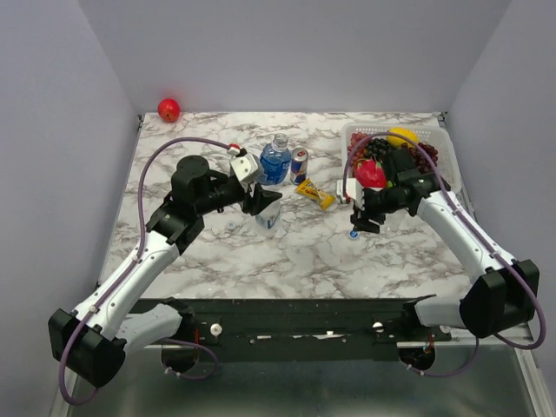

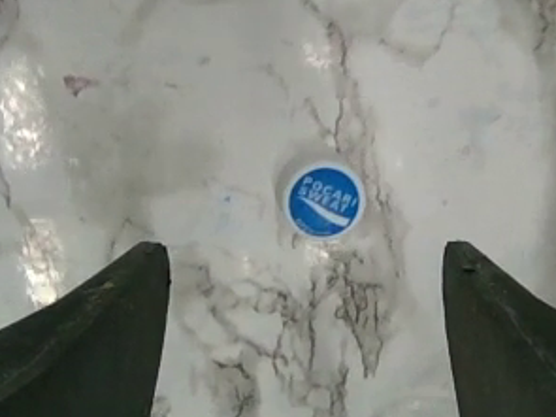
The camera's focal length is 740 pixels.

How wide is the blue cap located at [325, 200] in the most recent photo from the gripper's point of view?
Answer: Looks like 27 millimeters.
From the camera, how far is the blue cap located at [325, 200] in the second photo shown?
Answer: That's 254 millimeters.
